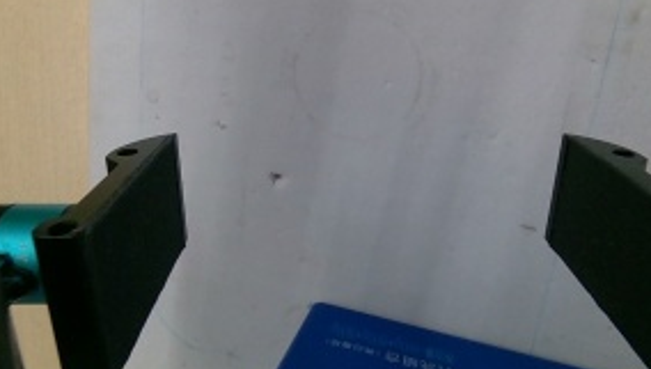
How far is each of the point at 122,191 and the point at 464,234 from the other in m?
0.145

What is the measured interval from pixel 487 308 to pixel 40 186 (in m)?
0.218

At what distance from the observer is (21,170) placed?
0.248 meters

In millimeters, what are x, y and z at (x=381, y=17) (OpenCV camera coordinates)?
(21, -61, 179)

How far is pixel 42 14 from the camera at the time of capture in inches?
8.65

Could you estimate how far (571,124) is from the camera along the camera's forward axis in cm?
17.5

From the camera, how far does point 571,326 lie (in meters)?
0.196

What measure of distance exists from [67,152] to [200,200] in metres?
0.074

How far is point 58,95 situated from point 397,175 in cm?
16.2

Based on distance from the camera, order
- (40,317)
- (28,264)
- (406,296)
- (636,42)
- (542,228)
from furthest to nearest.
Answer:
1. (40,317)
2. (406,296)
3. (542,228)
4. (636,42)
5. (28,264)

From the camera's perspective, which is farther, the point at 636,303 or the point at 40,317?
the point at 40,317

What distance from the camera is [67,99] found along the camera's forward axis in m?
0.229

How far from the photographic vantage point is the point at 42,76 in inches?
9.02

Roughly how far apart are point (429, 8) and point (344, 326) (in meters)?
0.127

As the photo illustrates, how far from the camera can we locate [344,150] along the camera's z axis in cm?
19.8

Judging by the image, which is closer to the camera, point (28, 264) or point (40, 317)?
point (28, 264)

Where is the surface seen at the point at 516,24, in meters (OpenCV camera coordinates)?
(0.066, -0.056, 0.169)

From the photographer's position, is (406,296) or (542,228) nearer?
(542,228)

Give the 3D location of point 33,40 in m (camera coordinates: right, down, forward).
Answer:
(-0.135, -0.067, 0.225)

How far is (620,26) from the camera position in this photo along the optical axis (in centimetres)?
16.2

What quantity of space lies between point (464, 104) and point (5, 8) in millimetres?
211

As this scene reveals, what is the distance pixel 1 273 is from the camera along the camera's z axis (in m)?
0.074

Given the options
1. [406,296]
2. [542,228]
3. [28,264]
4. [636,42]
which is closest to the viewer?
[28,264]
